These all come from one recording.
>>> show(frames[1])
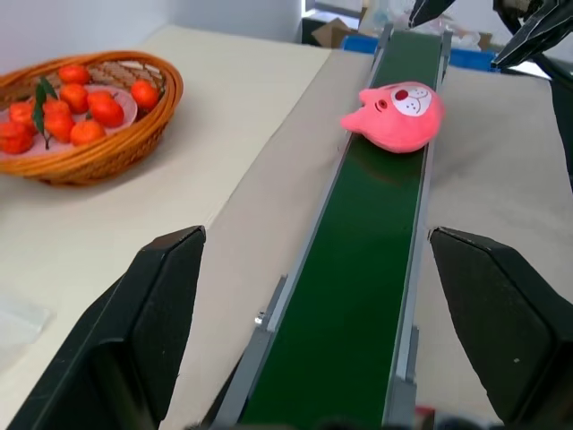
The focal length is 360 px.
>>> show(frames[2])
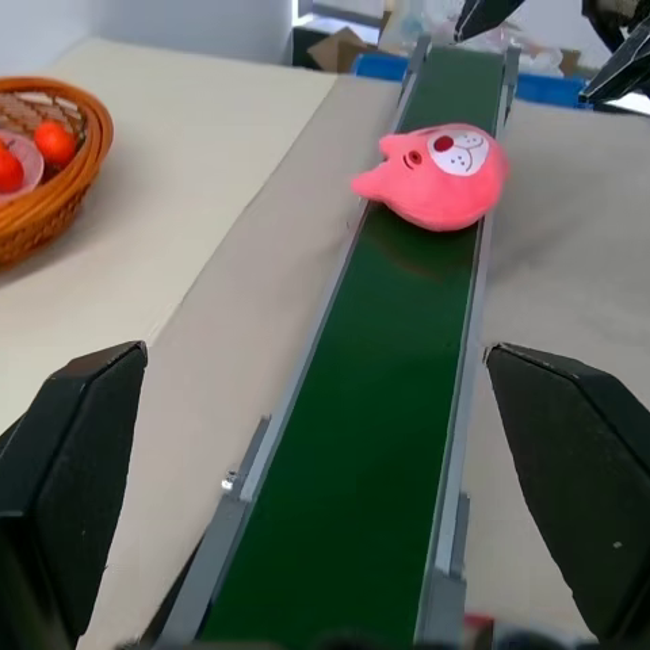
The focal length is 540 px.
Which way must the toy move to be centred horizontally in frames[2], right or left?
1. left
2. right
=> 1
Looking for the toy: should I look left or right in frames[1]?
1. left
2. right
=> 2
